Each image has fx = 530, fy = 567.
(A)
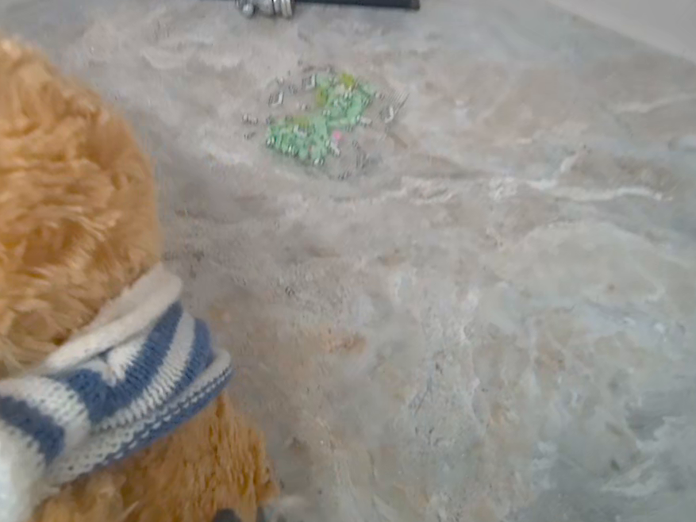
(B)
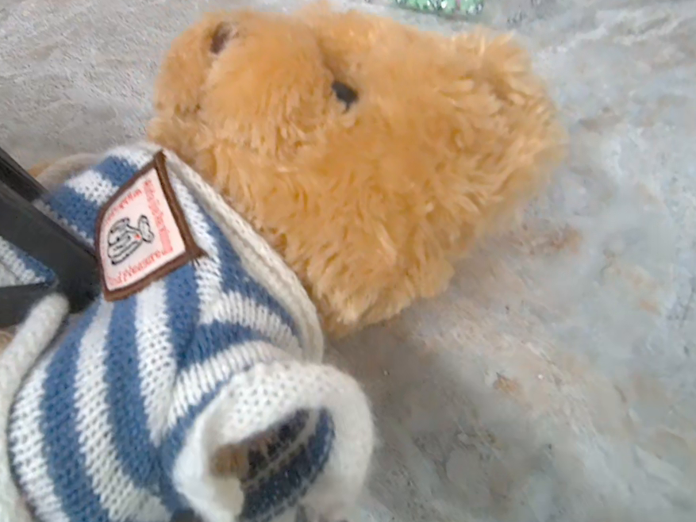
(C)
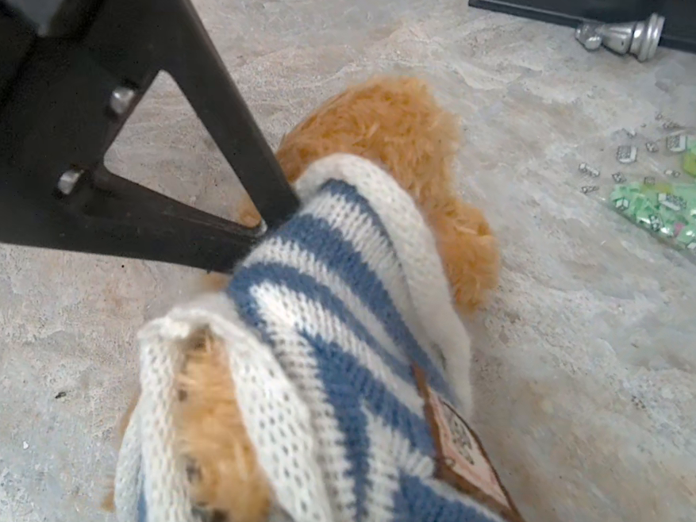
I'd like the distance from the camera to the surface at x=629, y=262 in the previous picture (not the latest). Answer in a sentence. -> It's about 0.230 m away.
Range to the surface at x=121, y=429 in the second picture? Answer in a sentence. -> The surface at x=121, y=429 in the second picture sits about 0.110 m away.
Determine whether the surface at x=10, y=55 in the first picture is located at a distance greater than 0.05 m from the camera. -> yes
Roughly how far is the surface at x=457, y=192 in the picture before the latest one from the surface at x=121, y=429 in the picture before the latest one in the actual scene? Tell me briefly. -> Best guess: 0.110 m.
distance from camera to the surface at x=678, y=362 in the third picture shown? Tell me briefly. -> Looks like 0.293 m.
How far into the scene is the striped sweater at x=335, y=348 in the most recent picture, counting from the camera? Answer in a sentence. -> It's 0.101 m away.
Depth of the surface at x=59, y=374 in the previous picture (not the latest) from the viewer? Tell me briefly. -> About 0.111 m.
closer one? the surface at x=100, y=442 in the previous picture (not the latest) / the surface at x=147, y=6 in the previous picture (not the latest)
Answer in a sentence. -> The surface at x=100, y=442 in the previous picture (not the latest) is in front.
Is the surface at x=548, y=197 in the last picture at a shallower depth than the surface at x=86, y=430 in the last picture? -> no
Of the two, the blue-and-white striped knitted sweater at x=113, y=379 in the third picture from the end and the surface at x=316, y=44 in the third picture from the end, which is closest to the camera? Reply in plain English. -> Going with the blue-and-white striped knitted sweater at x=113, y=379 in the third picture from the end.
